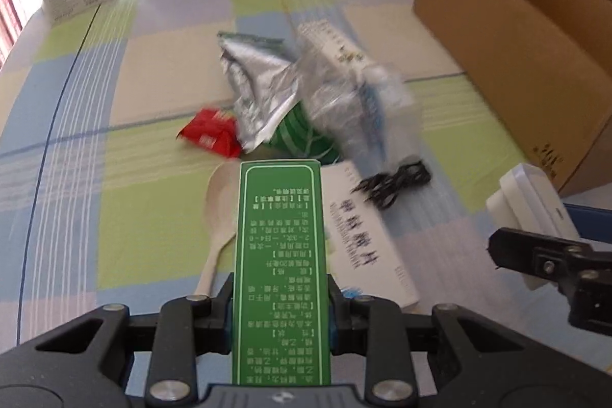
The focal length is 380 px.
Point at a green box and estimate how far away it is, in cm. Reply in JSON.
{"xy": [282, 296], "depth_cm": 11.3}
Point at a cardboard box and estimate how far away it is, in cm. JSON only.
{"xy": [588, 96], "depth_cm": 21.9}
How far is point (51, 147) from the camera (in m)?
0.337
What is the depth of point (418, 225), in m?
0.279
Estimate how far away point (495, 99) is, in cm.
34.7
